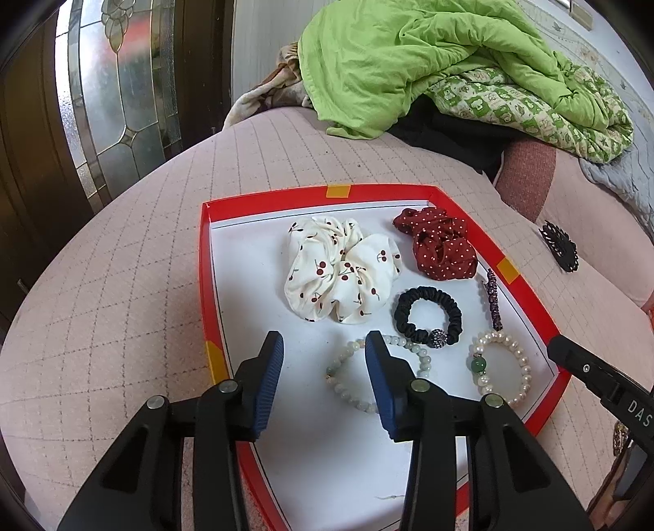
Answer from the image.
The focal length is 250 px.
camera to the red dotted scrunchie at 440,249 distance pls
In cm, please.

The depth is 18.9 cm.

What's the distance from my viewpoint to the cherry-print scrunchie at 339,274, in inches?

I'd say 5.6 in.

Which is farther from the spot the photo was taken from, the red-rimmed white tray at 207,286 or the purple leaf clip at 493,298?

That would be the purple leaf clip.

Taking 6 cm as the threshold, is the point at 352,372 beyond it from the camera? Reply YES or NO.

YES.

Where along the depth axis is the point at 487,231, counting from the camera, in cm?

Around 28.9 cm.

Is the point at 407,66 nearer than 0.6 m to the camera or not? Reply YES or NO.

YES.

